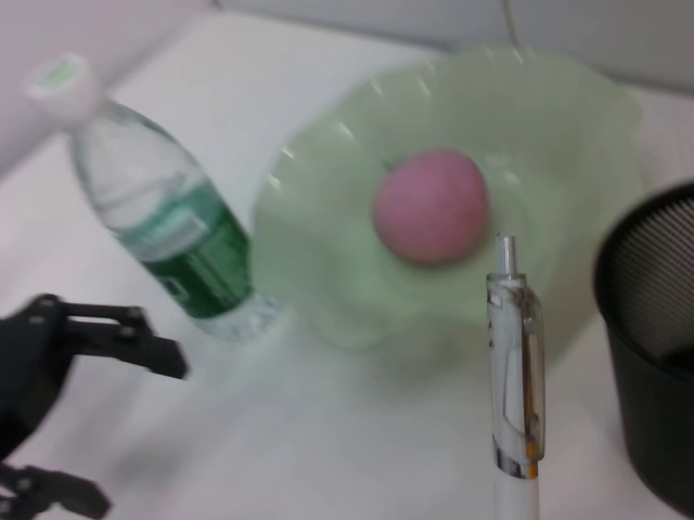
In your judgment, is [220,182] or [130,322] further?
[220,182]

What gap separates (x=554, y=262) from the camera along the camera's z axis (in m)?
0.35

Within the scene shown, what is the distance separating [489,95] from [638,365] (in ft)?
0.82

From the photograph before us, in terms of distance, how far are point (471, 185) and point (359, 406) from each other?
131mm

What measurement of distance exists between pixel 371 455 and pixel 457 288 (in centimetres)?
10.3

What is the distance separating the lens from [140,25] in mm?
730

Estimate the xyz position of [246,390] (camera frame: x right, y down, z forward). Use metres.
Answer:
(-0.062, 0.074, 0.378)

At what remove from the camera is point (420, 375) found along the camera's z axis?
34.2 cm

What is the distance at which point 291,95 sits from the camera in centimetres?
57.9

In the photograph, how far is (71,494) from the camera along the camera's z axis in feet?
0.87

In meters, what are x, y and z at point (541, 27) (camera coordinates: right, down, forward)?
(0.127, -0.159, 0.450)

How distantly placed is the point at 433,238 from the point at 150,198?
0.15 m

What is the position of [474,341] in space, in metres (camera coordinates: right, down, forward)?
(0.063, 0.042, 0.343)

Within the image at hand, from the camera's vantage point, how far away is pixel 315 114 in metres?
0.54

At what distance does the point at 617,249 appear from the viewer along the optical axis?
0.22 meters

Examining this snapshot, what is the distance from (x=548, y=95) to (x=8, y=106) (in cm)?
56.7

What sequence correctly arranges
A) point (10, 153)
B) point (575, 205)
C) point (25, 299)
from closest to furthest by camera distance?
point (575, 205)
point (25, 299)
point (10, 153)

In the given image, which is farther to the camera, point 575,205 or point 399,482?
point 575,205

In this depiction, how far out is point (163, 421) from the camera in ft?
1.27

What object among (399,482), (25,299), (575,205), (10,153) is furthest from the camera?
(10,153)

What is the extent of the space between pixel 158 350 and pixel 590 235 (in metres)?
0.23

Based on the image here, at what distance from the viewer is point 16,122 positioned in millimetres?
703

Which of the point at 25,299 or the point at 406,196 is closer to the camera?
the point at 406,196
